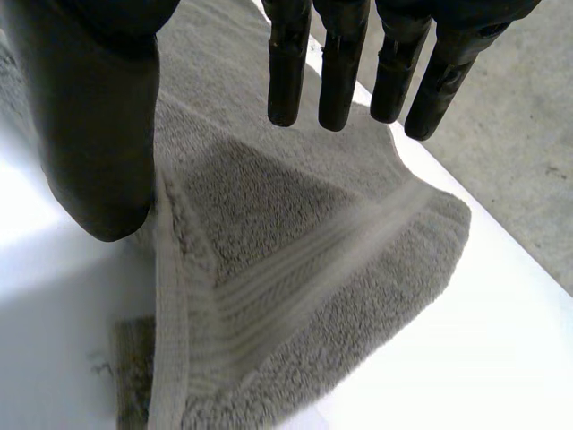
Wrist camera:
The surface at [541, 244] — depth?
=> About 555 millimetres
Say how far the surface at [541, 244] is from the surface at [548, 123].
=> About 187 millimetres
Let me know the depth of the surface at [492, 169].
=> About 567 millimetres
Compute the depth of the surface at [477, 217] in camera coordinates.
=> About 524 millimetres
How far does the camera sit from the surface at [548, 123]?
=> About 514 millimetres
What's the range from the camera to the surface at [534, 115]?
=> About 521 millimetres
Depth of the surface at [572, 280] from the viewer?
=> About 544 millimetres
